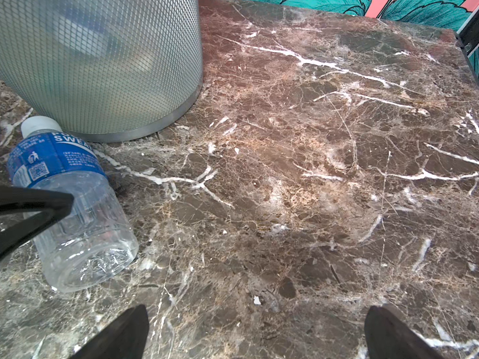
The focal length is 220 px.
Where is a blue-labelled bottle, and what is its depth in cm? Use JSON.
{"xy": [87, 247], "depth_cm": 17.0}
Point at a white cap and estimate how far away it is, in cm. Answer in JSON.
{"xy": [36, 123], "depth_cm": 20.4}
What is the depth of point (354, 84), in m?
0.34
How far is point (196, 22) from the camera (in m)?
0.25
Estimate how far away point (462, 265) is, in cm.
23.1
